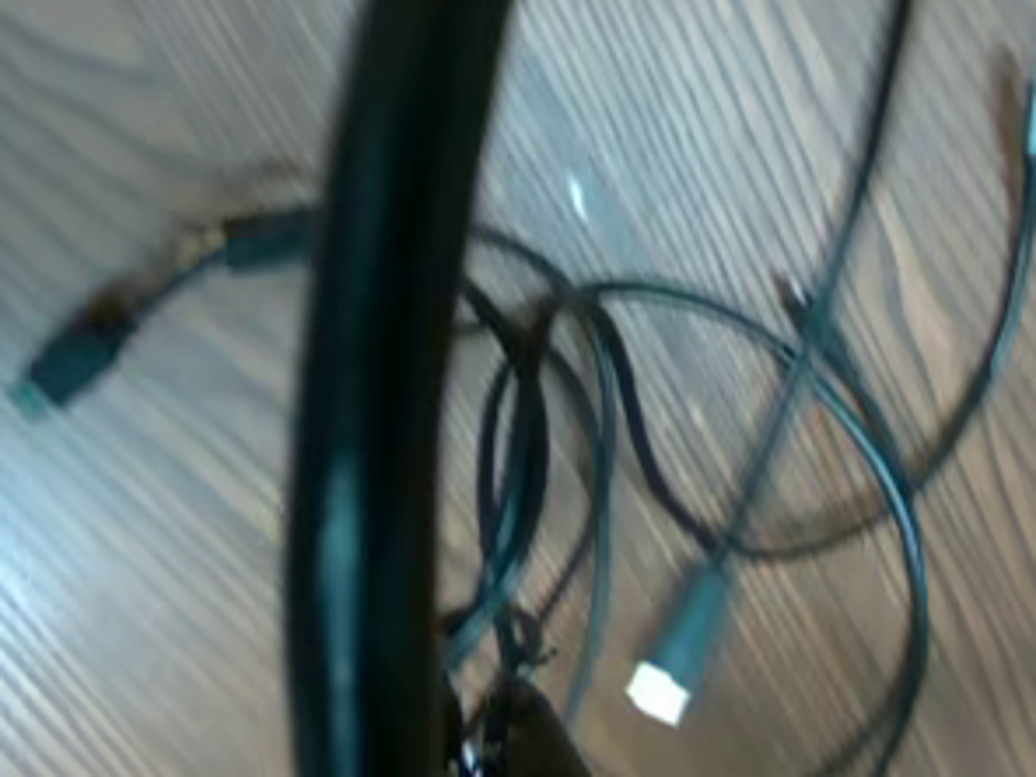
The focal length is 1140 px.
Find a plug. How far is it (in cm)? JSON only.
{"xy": [663, 687], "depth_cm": 37.9}
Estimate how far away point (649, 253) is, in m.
0.339
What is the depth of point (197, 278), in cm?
32.0
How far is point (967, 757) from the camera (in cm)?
40.7
